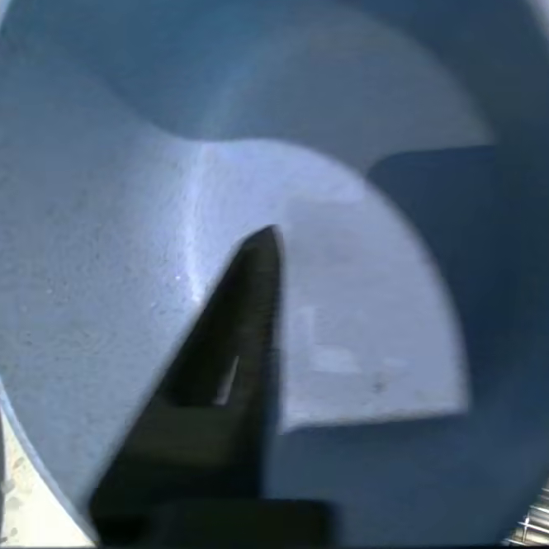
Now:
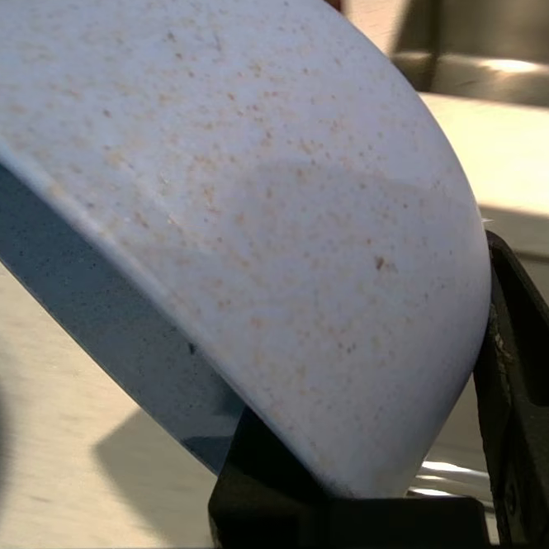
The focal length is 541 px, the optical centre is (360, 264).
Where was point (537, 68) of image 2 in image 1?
out of view
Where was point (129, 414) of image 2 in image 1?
hidden
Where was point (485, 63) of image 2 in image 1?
out of view
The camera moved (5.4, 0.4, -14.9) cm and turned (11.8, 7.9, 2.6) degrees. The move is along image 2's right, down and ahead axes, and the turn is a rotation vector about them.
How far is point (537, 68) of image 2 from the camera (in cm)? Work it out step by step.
In image 1: out of view, so can't triangulate
Depth ≈ 71.0 cm
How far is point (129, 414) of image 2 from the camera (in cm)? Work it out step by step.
In image 1: hidden, so can't triangulate
Depth ≈ 27.5 cm
